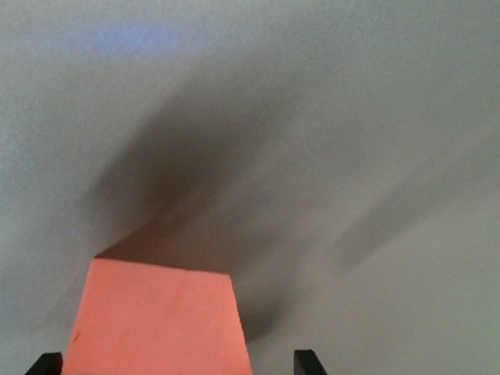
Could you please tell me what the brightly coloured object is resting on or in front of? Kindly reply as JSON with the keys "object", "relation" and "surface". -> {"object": "orange-red block", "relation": "on or in front of", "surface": "plain grey surface"}
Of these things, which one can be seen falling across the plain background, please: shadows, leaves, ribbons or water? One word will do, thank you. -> Shadows
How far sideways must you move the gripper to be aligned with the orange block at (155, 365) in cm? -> 0.6 centimetres left, roughly.
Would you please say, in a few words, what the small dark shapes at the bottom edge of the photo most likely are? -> Likely the gripper's fingertips
